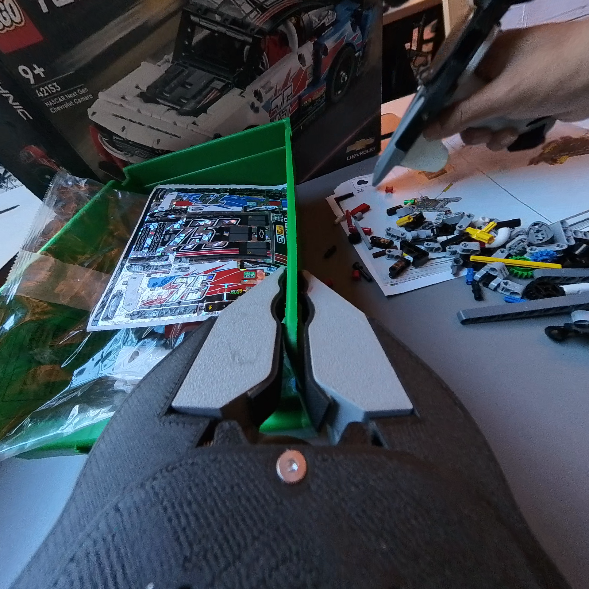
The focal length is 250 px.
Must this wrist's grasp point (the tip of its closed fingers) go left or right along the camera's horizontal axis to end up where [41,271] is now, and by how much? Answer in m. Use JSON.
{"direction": "left", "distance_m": 0.194}

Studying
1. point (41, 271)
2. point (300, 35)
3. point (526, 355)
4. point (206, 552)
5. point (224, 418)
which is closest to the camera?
point (206, 552)

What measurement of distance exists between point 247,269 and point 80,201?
183 mm

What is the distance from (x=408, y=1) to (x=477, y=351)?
1762 mm

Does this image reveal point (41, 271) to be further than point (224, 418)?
Yes

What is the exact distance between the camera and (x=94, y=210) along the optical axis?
9.41 inches

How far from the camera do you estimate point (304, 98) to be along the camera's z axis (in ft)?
1.069

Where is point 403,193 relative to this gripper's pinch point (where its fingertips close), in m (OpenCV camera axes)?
(0.133, -0.107, 0.148)

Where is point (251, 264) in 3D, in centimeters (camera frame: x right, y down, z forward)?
(-3.8, -2.6, 21.7)

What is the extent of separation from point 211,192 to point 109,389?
0.223m

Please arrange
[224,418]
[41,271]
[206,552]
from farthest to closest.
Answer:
[41,271] > [224,418] > [206,552]

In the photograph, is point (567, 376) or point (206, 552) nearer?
point (206, 552)

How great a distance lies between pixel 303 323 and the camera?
0.112 metres

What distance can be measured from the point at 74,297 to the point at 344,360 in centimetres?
22.7

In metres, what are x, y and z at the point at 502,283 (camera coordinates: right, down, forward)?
(0.159, -0.008, 0.189)

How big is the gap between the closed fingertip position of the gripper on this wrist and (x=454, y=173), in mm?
272

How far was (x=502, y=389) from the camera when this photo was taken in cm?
15.2

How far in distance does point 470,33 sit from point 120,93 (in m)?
0.329

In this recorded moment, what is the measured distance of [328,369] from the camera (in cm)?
7.5

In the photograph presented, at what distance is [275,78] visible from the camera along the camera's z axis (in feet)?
1.000

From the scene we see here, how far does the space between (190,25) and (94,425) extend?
36.7 centimetres

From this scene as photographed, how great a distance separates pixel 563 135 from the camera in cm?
28.9

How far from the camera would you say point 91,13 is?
0.224 m

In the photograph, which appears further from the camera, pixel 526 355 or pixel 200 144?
pixel 200 144

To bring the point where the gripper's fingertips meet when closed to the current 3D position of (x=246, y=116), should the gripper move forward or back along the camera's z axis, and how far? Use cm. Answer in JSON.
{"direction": "forward", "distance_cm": 16.7}

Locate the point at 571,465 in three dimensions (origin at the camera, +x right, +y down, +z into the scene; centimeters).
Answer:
(13.9, 8.6, 12.4)

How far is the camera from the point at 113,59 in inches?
9.75
